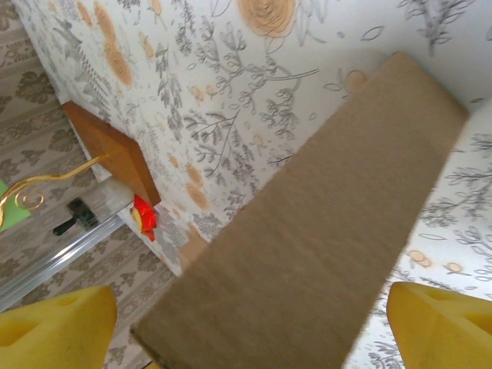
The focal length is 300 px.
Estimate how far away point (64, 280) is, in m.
0.85
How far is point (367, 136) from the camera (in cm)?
9.9
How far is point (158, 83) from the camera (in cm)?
28.3
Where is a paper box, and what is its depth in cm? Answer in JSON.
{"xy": [307, 231], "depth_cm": 8.0}
